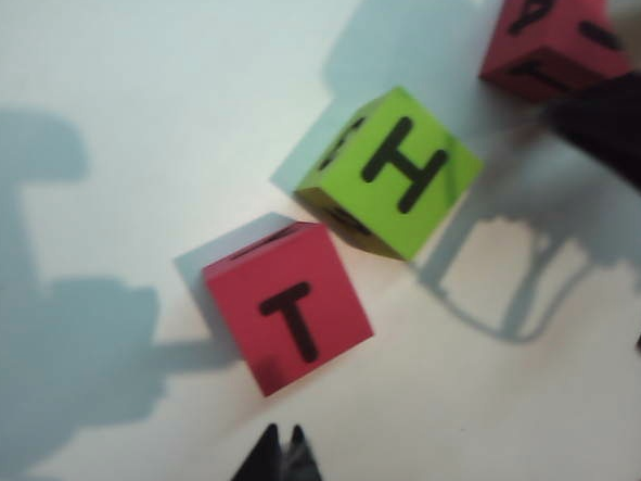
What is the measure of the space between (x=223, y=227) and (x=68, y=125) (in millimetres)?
76

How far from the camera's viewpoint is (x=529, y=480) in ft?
0.92

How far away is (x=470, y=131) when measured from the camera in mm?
257

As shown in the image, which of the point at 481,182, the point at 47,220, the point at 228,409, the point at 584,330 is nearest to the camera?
the point at 47,220

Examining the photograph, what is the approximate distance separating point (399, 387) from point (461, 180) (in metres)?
0.12

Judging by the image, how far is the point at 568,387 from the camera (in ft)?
0.93

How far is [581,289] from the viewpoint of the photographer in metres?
0.28

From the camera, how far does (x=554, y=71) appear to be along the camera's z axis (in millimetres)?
223

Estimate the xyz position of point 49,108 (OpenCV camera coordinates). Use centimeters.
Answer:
(-11.3, -5.5, 20.9)

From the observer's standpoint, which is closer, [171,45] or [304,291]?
[304,291]

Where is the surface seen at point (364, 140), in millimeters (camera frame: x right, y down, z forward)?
(17, -39, 191)

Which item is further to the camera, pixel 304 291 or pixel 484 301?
pixel 484 301

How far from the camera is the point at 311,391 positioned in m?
0.24

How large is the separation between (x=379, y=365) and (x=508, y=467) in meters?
0.10

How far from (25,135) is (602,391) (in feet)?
1.08

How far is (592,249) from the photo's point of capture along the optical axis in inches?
11.07

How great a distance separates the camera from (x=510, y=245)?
0.27 m

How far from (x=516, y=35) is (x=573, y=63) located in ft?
0.10

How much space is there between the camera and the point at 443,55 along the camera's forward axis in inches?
9.87

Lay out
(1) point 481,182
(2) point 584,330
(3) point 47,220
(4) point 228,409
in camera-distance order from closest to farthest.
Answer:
1. (3) point 47,220
2. (4) point 228,409
3. (1) point 481,182
4. (2) point 584,330

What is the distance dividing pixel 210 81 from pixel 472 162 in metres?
0.12

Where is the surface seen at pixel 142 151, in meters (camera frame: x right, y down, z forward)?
(-0.078, -0.039, 0.219)
